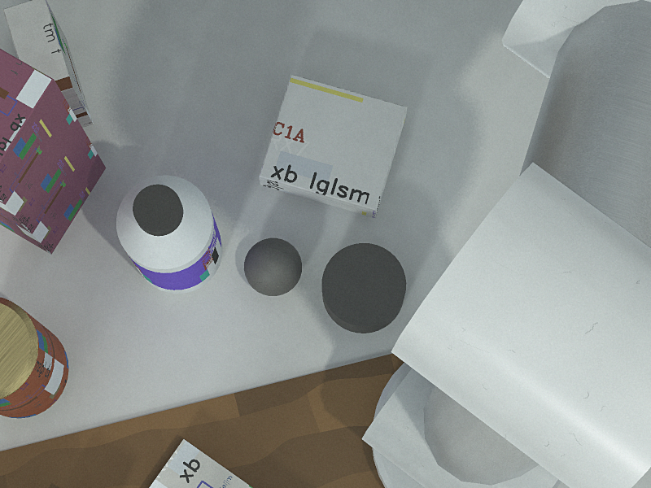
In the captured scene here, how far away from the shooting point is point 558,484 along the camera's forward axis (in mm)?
1050

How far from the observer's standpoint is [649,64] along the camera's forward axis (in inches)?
28.95

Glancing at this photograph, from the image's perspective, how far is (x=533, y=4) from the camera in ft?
2.579

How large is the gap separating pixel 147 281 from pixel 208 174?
87 millimetres

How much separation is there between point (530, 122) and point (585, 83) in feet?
1.329

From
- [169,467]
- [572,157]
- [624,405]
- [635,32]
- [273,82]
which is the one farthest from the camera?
[273,82]

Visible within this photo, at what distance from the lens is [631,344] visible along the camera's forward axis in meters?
0.615

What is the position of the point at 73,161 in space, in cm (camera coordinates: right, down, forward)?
(-16.4, -5.4, 104.7)

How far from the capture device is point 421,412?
3.136 feet

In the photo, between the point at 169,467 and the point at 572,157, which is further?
the point at 169,467

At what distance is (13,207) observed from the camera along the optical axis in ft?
3.218

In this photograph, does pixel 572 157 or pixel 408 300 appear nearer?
pixel 572 157

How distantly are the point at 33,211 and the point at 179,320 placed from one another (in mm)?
141

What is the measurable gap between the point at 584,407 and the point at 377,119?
51.6 centimetres

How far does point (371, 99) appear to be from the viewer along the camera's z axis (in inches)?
43.72

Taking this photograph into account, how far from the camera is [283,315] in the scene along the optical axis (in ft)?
3.637

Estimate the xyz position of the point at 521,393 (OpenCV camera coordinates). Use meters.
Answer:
(0.076, 0.058, 0.627)

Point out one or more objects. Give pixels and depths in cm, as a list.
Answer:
- ball [273,267]: 107.5 cm
- box [333,145]: 110.4 cm
